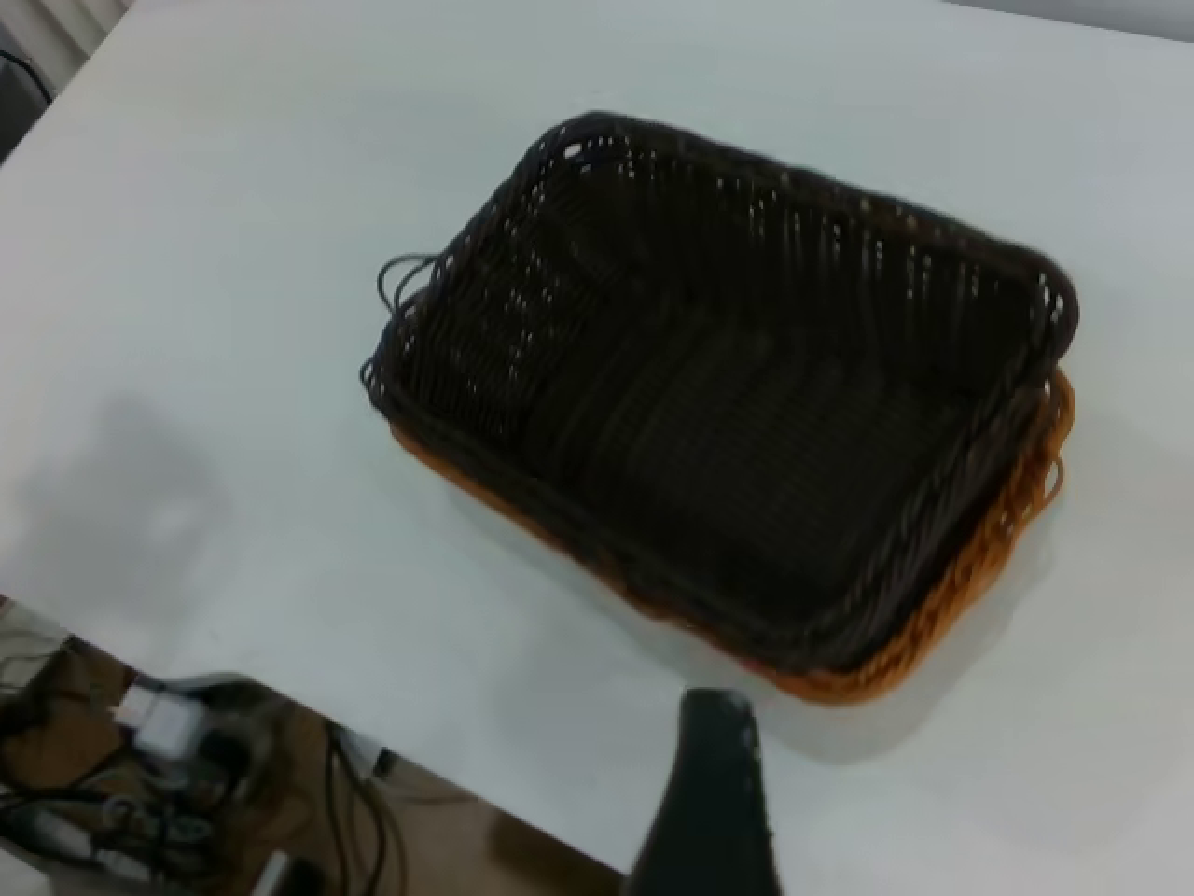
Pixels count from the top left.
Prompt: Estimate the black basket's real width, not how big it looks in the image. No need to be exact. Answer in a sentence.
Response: The true width of the black basket is 8 inches.

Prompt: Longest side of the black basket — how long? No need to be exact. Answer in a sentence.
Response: The span of the black basket along its longest direction is 12 inches.

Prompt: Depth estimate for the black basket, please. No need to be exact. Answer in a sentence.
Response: Seen from the camera, the black basket lies at a depth of 24 inches.

